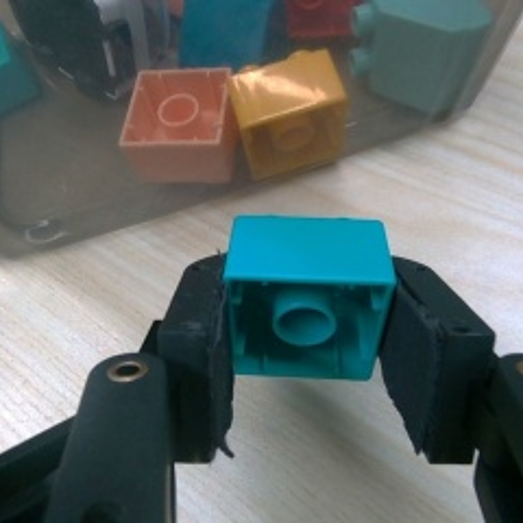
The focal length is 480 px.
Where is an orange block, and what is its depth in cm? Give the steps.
Location: (177, 138)
Endpoints: (125, 125), (234, 125)
Apparent size = 234 - 125 = 109 px
Actual size ≈ 3.0 cm
Depth = focal length * actual size / apparent size = 480 * 3.0 / 109 = 13.2 cm
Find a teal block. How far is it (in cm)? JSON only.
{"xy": [415, 55], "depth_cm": 13.0}
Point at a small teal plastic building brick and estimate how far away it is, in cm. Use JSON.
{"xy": [310, 273], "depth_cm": 8.6}
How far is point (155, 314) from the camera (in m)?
0.150
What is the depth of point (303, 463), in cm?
12.6
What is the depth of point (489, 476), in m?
0.068
